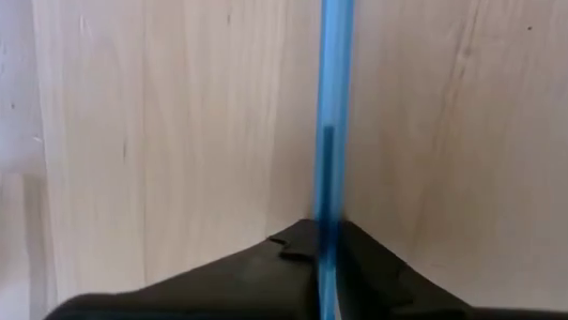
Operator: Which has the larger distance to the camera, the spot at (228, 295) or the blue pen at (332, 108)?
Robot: the blue pen at (332, 108)
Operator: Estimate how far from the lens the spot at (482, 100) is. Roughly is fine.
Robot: 8 cm
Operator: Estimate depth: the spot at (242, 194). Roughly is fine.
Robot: 11 cm
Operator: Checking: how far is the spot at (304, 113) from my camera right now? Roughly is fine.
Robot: 10 cm
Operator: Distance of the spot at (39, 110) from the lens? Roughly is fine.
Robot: 12 cm
